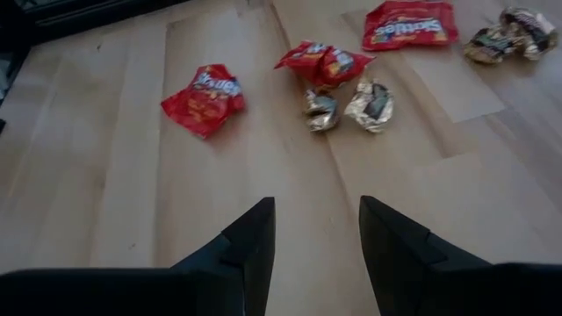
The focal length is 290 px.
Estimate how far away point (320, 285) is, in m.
0.164
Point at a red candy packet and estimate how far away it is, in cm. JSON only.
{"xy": [202, 105], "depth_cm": 25.0}
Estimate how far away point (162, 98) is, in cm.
28.3
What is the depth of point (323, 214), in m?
0.188
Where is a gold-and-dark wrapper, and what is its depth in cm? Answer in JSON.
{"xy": [370, 109], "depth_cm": 20.7}
